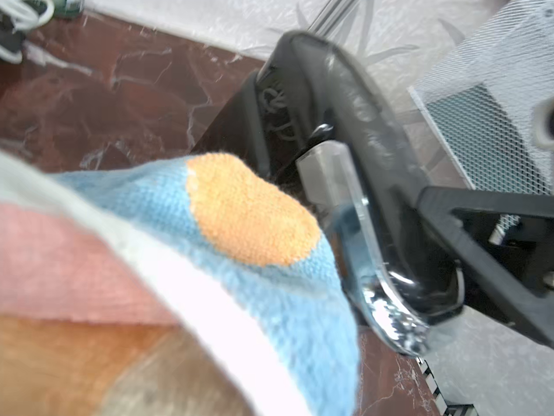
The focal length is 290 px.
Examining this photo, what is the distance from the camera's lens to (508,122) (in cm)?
41.5

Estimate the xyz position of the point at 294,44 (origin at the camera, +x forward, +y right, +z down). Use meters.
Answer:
(0.185, 0.011, -0.100)

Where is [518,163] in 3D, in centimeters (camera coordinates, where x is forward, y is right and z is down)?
(40.2, 32.2, -5.7)

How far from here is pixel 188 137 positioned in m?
0.40

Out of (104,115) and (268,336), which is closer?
(268,336)

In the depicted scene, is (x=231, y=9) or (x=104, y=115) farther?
(x=231, y=9)

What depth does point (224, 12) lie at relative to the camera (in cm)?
52.7

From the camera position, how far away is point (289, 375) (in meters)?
0.05

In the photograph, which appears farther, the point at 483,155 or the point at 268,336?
the point at 483,155

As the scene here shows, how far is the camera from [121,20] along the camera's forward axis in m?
0.41

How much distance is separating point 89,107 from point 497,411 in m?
0.74

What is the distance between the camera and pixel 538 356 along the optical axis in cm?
47.0

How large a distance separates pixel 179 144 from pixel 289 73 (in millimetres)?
249

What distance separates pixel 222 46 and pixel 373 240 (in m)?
0.53

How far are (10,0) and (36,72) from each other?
6.7cm

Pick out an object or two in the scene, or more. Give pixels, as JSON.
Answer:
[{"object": "cloth", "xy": [249, 216]}]

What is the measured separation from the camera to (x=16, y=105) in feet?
0.92

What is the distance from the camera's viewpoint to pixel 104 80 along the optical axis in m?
0.36
